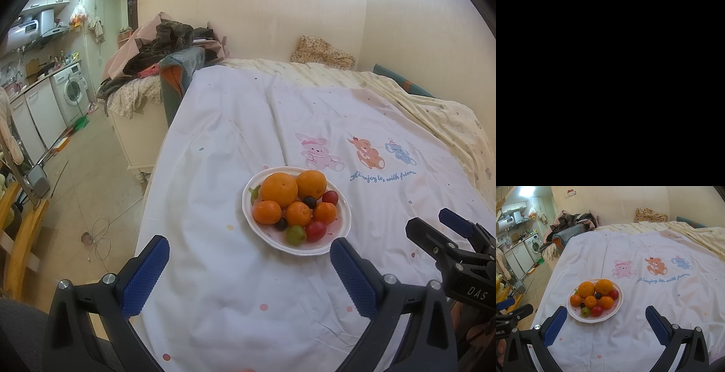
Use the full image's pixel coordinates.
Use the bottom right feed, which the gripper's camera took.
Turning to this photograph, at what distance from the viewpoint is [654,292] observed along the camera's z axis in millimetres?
307

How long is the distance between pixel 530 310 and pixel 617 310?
8.47 inches

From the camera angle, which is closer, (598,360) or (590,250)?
(598,360)

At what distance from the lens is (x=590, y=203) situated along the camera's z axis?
3.977 feet

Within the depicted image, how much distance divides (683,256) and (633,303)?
45.7 cm

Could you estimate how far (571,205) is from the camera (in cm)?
119.3

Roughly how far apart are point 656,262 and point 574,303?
41.6 centimetres

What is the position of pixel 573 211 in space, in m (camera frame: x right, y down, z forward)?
(-0.626, -1.174, 1.264)

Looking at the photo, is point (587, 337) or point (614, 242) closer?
point (587, 337)

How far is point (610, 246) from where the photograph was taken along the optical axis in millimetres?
594

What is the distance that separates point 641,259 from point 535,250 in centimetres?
280.6

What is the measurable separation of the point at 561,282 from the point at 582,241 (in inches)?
15.14

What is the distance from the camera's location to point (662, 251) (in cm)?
49.9

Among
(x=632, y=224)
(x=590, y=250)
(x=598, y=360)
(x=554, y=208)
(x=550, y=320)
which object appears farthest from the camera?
(x=554, y=208)

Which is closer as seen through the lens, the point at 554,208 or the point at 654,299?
the point at 654,299

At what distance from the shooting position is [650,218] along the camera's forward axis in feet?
4.245

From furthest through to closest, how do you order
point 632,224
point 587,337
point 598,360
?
1. point 632,224
2. point 587,337
3. point 598,360

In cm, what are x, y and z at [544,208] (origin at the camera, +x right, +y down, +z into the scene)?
(-215.5, -237.7, 194.5)

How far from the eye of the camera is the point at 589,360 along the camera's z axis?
166 millimetres

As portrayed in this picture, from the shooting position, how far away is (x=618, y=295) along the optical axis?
1.039ft

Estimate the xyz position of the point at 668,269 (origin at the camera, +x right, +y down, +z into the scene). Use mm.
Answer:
(269, -43, 382)

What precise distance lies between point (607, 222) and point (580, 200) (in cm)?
65.1

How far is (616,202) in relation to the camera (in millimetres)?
1219
